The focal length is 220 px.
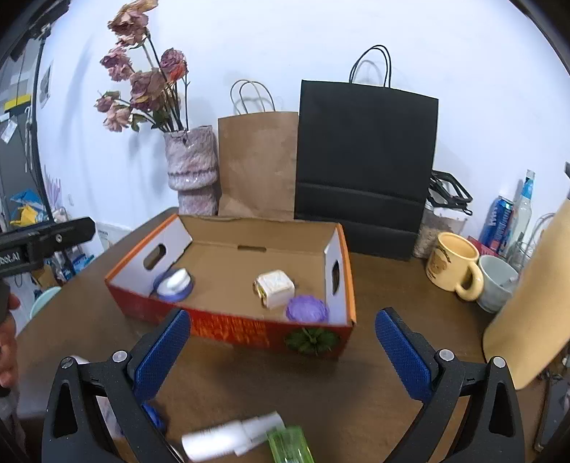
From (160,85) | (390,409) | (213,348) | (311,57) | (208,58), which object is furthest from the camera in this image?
(208,58)

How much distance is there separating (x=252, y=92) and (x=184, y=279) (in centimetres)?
43.0

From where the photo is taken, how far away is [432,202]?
0.338m

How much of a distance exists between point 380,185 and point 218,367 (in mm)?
373

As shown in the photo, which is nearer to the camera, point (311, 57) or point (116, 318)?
point (116, 318)

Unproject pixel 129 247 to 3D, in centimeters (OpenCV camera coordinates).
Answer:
(-36.7, 3.2, 43.1)

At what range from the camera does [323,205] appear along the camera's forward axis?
41.2 cm

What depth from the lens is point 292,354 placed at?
23.0 centimetres

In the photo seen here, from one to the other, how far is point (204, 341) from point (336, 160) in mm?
351

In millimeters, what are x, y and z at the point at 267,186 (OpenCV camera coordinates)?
(-38, -95, 469)

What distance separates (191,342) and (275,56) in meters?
0.568

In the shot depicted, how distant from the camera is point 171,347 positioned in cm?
7.9

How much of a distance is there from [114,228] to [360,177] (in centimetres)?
108.8

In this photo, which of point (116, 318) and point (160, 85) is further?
point (160, 85)

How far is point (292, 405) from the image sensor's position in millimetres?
174

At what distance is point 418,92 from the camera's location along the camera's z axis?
0.341 metres

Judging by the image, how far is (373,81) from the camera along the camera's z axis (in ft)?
1.198

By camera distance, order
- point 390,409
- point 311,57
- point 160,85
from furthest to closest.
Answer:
point 311,57 → point 160,85 → point 390,409

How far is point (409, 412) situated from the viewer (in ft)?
0.492

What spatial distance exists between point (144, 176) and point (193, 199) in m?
0.334

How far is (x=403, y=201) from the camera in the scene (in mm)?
359

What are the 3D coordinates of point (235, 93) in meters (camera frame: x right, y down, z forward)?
(-0.118, -0.337, 0.457)

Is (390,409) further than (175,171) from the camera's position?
No
